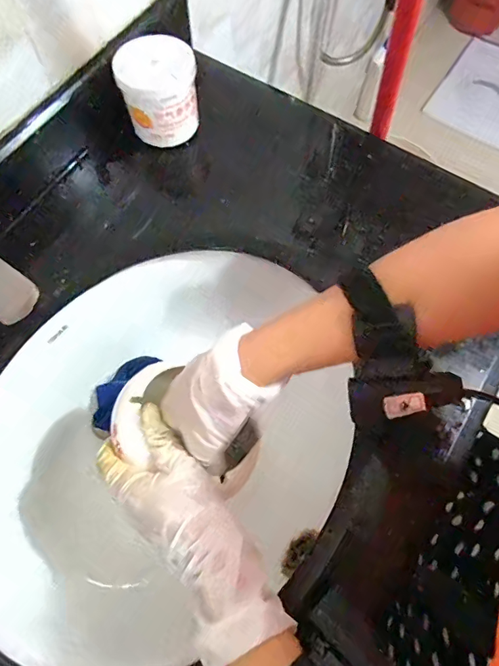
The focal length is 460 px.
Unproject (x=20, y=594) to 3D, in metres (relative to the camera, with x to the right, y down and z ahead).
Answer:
(-0.206, 0.235, 0.415)

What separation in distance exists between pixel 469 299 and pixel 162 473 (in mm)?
237

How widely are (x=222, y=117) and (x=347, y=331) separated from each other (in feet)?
1.192

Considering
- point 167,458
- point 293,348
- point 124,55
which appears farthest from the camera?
point 124,55

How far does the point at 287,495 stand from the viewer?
58.5cm

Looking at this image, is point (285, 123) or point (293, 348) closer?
point (293, 348)

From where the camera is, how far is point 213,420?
319 mm

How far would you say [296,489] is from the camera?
58.8 cm

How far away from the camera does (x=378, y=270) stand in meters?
0.285

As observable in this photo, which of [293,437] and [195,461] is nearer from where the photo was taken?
[195,461]

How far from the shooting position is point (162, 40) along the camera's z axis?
46.3 centimetres

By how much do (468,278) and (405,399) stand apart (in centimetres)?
8.4

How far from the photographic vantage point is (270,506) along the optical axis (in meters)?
0.578

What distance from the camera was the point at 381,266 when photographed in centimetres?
28.3

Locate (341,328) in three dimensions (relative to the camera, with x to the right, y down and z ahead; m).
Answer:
(0.056, -0.003, 0.280)

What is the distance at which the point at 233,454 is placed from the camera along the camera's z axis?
37.4cm

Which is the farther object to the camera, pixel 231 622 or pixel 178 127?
pixel 178 127

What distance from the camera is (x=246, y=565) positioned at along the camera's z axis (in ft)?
0.979

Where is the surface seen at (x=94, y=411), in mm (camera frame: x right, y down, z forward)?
(-182, 92, 539)

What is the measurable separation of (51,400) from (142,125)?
335mm

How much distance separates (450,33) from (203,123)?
63.58 inches

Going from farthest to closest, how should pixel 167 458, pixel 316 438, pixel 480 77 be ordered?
pixel 480 77, pixel 316 438, pixel 167 458

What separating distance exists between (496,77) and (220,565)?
74.05 inches
